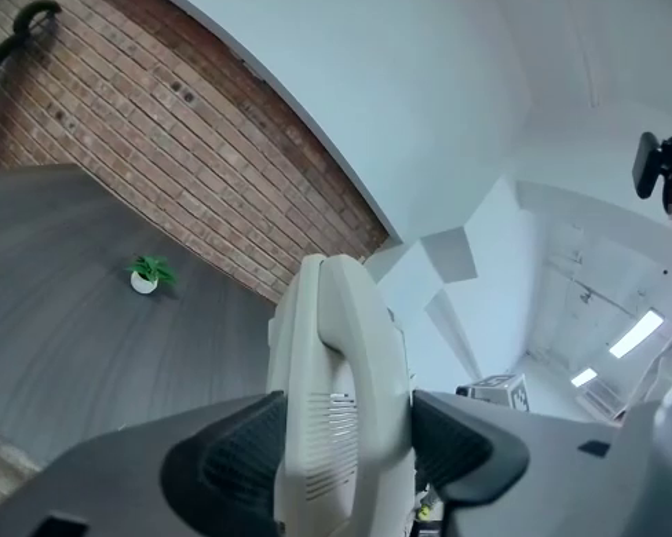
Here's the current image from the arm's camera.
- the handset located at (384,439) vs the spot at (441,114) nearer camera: handset located at (384,439)
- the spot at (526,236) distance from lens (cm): 151.8
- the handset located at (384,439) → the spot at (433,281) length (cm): 116.8
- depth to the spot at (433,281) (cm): 110.5
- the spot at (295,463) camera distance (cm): 6.8
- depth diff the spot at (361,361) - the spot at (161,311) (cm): -32.2
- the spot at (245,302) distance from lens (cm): 78.2
